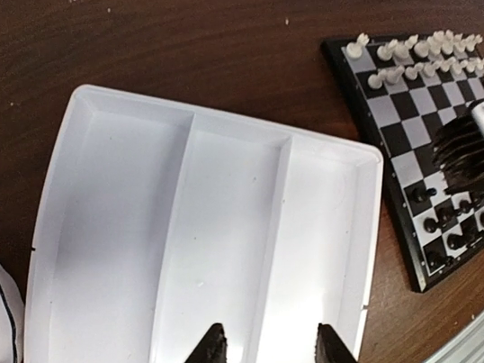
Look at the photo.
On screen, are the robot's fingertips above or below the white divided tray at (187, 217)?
The robot's fingertips appear below the white divided tray at (187, 217) in the 2D image.
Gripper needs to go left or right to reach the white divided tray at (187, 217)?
Left, judging by the image.
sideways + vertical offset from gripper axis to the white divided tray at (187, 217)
Move the gripper 70 mm left and 41 mm down.
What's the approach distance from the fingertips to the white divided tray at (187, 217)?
Something like 146 mm.
